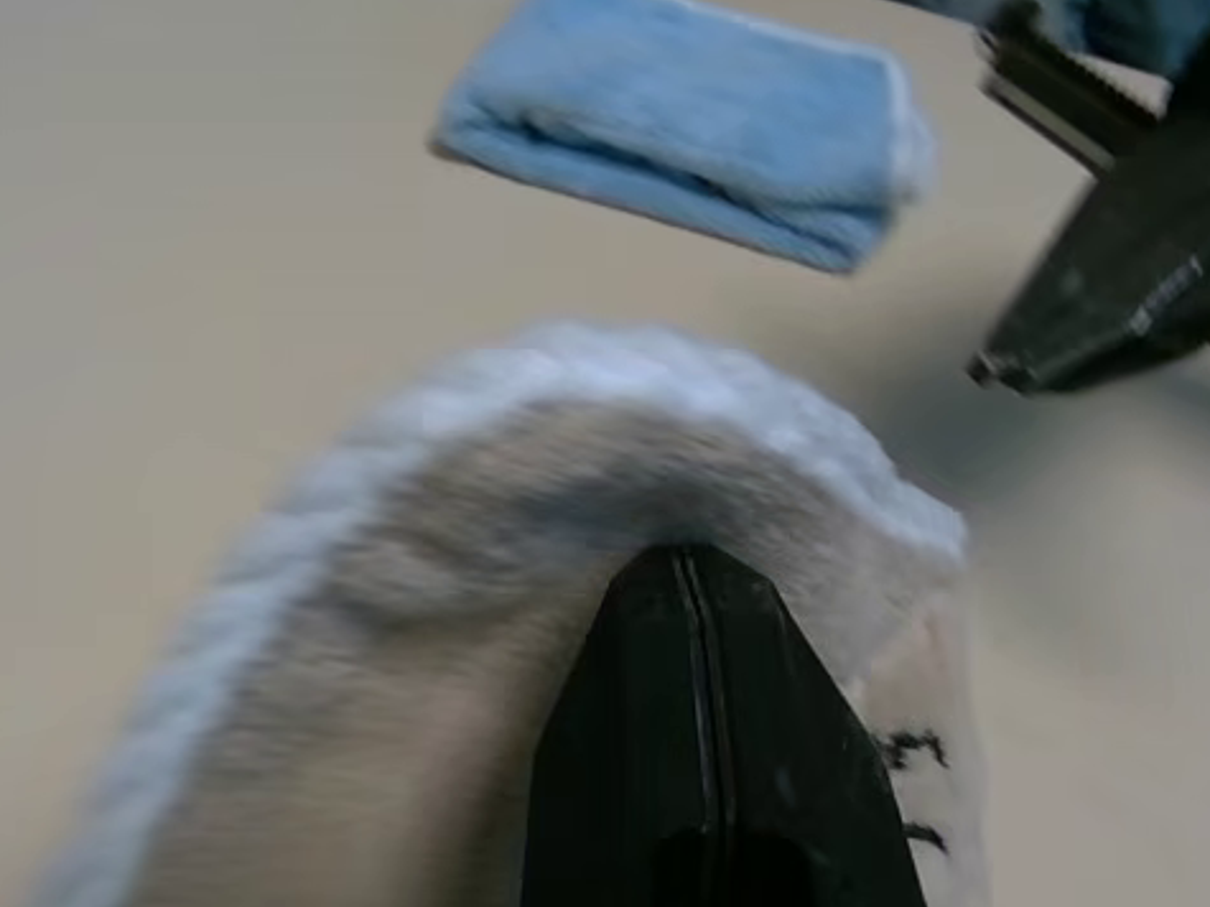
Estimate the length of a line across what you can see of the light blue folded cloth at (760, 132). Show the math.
Physical span ~ 16.4 cm
Opposite edges: (480, 51), (925, 181)
Apparent span = sqrt((925 - 480)**2 + (181 - 51)**2) = 464 px
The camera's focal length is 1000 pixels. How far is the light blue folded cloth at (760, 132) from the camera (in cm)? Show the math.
Depth = focal length * physical span / apparent span = 1000 * 16.4 / 464 = 35.3 cm
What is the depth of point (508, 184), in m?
0.33
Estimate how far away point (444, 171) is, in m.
0.33
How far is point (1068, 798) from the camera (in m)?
0.20
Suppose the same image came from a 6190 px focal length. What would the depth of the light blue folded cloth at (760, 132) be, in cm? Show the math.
Depth = focal length * physical span / apparent span = 6190 * 16.4 / 464 = 218.8 cm
